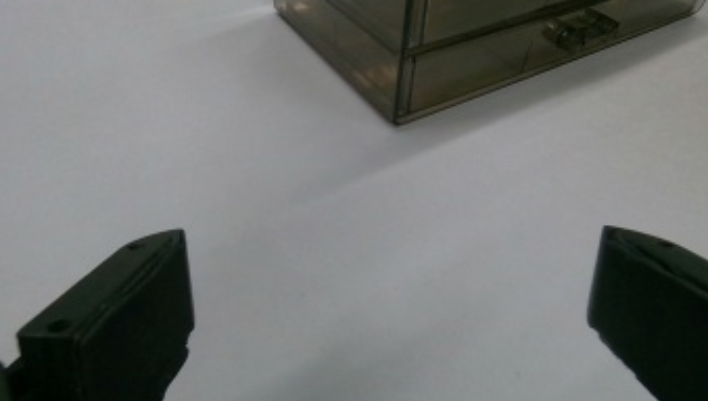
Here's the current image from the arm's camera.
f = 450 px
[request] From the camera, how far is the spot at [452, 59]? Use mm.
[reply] 202 mm.
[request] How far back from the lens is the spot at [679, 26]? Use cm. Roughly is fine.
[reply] 29 cm.
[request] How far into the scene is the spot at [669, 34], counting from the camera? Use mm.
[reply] 281 mm.
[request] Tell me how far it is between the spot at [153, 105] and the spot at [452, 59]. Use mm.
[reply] 142 mm.
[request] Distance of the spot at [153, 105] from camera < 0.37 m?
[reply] Yes.
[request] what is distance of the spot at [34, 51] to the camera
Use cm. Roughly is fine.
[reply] 25 cm.
